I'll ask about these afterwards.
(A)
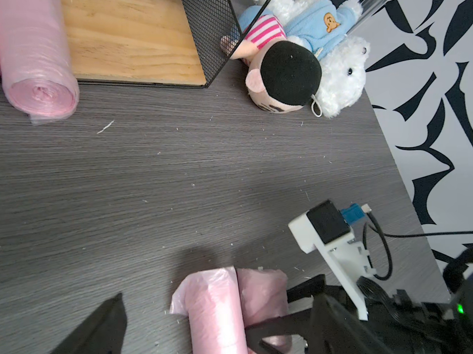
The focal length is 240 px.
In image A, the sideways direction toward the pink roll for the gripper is left.
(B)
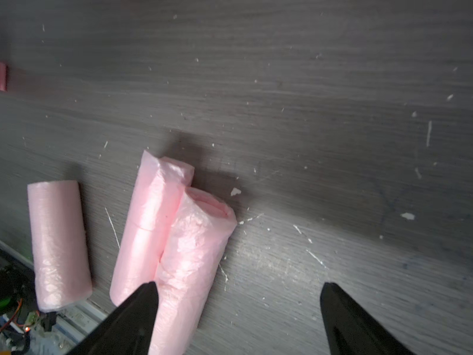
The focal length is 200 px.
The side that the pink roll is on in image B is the left.
